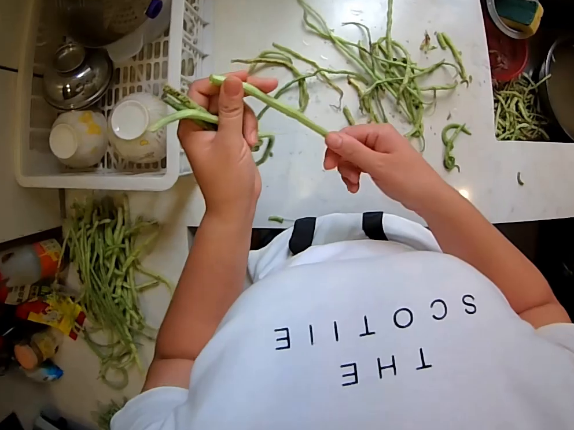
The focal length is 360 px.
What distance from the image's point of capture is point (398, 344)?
0.226 meters

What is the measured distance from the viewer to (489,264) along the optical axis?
341mm

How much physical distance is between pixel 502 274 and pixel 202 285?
0.323 metres

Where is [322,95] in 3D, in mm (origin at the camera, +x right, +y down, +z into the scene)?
(60, -197, 563)

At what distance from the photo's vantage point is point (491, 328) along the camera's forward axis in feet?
0.723

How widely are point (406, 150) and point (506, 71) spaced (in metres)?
0.632

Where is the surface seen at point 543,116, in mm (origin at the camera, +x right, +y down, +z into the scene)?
(641, -220, 686)

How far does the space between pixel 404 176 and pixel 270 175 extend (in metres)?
0.307

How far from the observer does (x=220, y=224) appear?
32.2 cm

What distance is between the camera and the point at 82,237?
22.61 inches

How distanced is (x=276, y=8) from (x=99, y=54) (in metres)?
0.331

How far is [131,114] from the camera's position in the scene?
0.470 metres

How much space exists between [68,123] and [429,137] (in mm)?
619

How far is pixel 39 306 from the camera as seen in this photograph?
663mm

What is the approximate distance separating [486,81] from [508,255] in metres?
0.346

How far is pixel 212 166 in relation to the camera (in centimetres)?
29.4

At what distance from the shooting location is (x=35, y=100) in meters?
0.549

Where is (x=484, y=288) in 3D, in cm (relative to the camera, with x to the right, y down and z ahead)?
(15.8, 6.4, 25.0)
